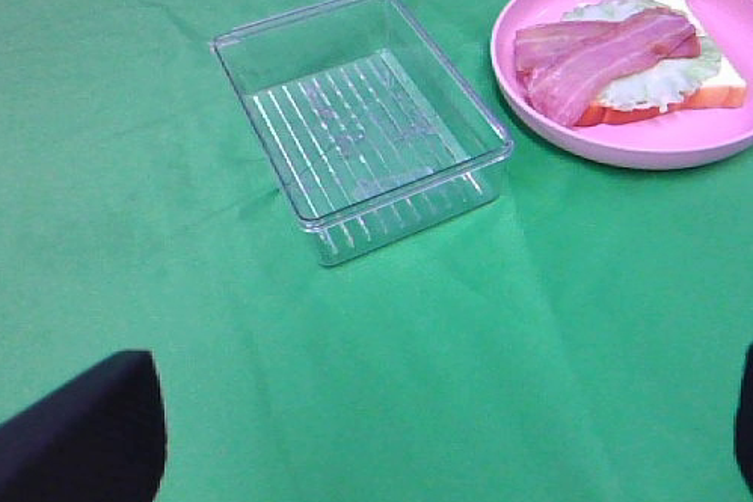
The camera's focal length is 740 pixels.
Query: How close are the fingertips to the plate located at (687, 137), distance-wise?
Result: approx. 41.3 centimetres
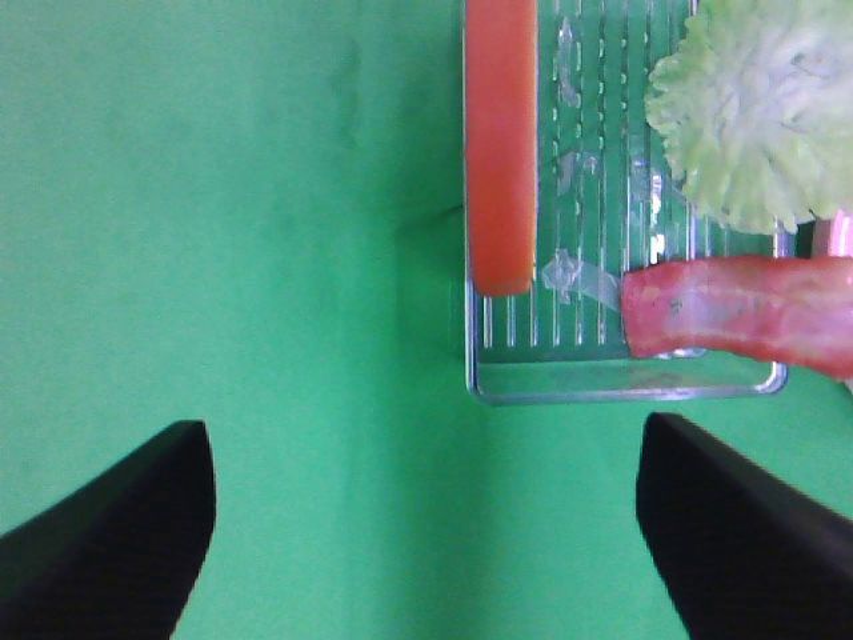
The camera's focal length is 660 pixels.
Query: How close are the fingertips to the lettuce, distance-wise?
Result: approx. 22.2 centimetres
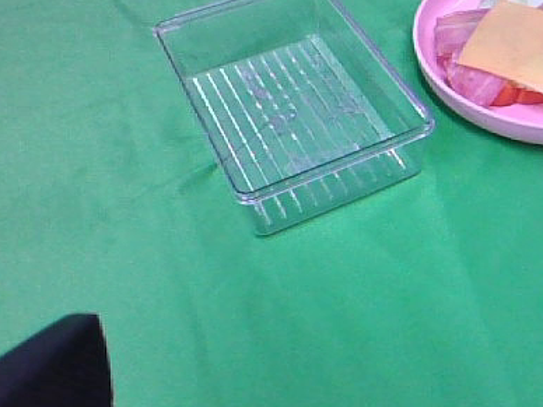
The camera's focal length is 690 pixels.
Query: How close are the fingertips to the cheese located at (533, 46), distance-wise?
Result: approx. 42.2 centimetres
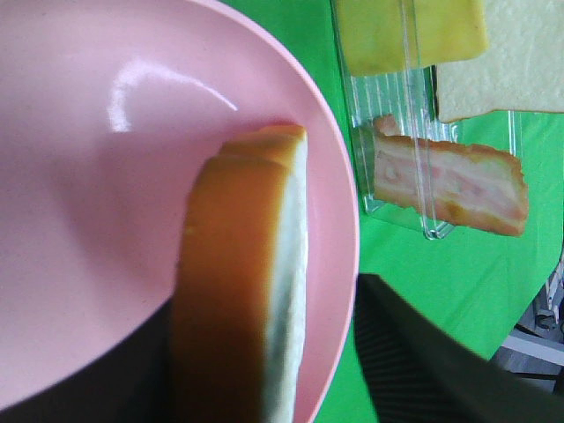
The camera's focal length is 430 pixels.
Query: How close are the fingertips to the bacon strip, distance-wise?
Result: approx. 13.2 centimetres
